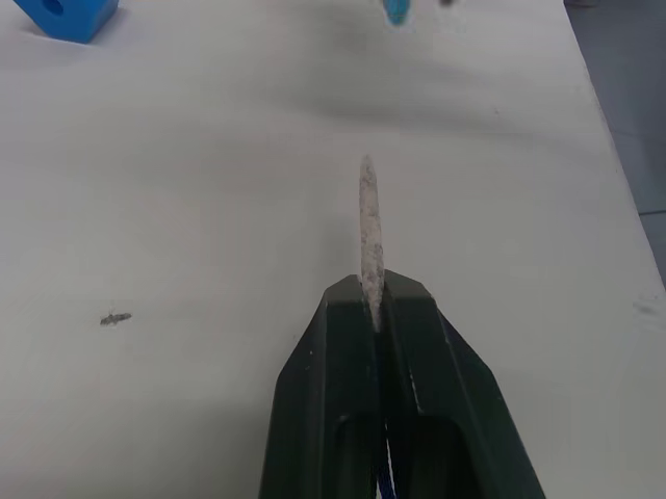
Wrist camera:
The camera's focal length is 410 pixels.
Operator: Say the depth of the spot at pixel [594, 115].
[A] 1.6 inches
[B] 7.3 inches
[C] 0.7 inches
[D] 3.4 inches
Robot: B
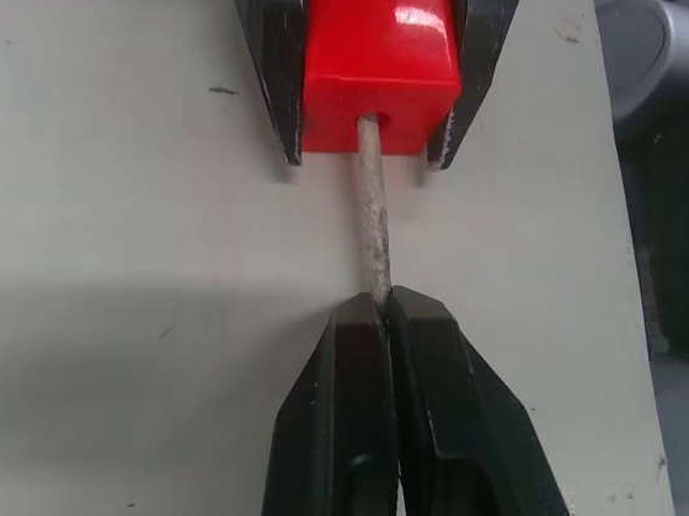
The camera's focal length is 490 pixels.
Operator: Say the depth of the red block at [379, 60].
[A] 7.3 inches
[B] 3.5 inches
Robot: B
